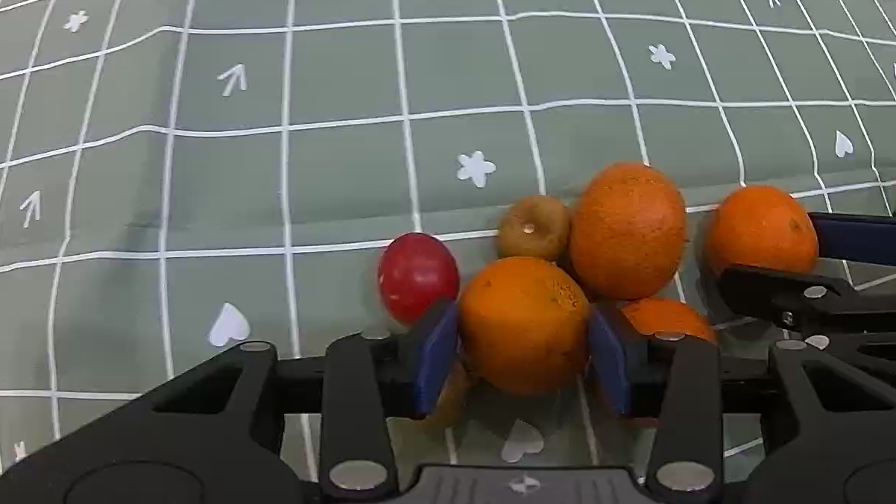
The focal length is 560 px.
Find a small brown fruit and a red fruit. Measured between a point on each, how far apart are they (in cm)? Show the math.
Small brown fruit: at (535, 226), depth ≈ 18.3 cm
Red fruit: at (415, 273), depth ≈ 16.7 cm
Difference in the image plane ≈ 4.0 cm
Depth difference = 18.3 − 16.7 = 1.6 cm
Total distance = √(difference in the image plane² + depth difference²) = √(4.0² + 1.6²) = 4.3 cm
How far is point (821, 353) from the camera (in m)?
0.087
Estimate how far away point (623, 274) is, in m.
0.170
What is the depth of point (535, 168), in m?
0.211
